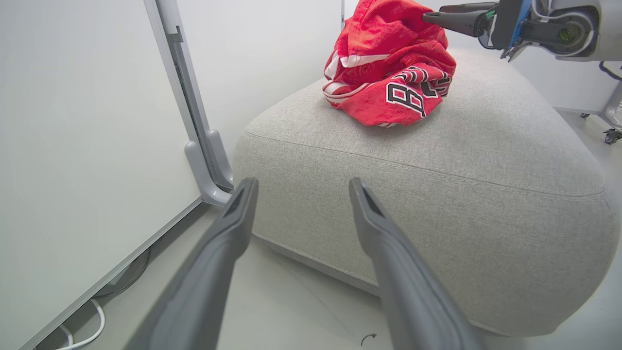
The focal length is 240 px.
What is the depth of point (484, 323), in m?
0.316
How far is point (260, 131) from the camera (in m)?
0.417
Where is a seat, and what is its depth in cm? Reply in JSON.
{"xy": [437, 175], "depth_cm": 28.1}
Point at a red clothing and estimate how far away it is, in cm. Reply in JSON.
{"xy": [388, 68], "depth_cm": 34.3}
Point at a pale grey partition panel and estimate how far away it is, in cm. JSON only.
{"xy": [72, 146], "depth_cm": 39.3}
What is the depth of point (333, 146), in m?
0.343
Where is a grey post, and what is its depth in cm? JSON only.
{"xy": [198, 125], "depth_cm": 63.6}
